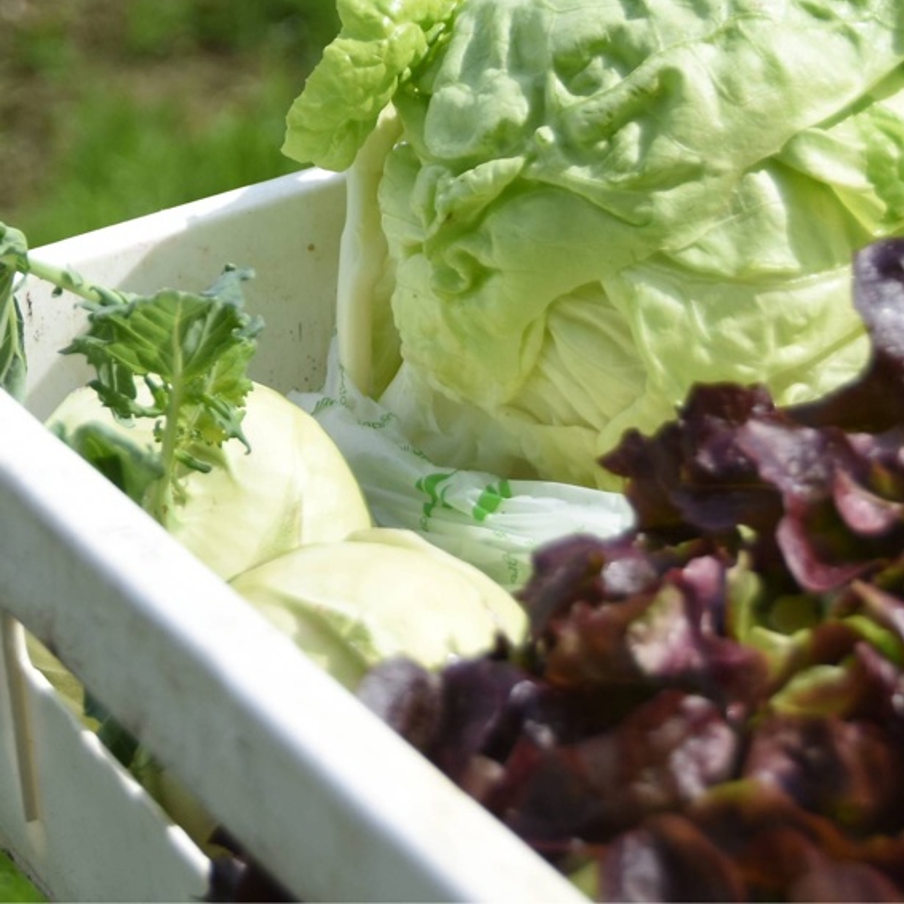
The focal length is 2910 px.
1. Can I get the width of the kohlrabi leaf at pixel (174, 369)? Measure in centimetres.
4.4 cm.
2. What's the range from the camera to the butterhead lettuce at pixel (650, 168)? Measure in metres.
0.806 m.
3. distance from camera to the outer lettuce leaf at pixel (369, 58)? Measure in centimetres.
86.0 cm.
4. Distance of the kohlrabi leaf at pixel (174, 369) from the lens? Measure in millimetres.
793 mm.
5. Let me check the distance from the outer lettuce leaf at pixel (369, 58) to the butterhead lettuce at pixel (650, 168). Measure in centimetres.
10.6 cm.
